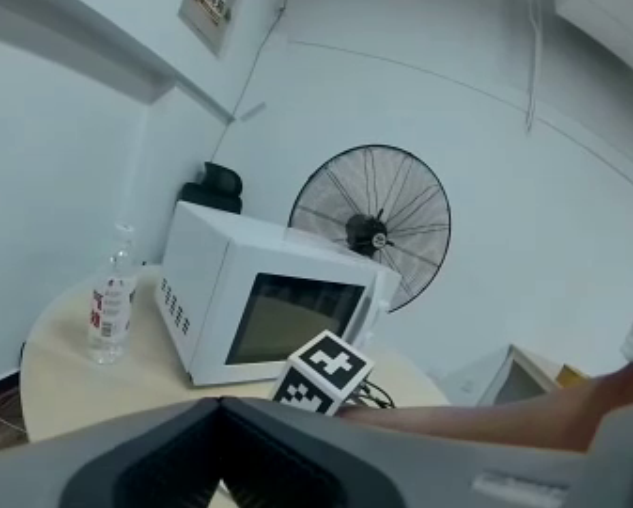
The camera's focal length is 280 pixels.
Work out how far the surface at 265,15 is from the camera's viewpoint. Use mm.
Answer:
1576 millimetres
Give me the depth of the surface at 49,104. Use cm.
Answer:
58.6 centimetres
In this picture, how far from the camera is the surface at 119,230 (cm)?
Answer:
32.9 centimetres
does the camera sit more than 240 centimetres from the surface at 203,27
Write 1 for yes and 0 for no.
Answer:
0
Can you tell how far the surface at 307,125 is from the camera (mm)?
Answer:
1754 millimetres
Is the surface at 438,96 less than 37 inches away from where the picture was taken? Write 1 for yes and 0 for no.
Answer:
0
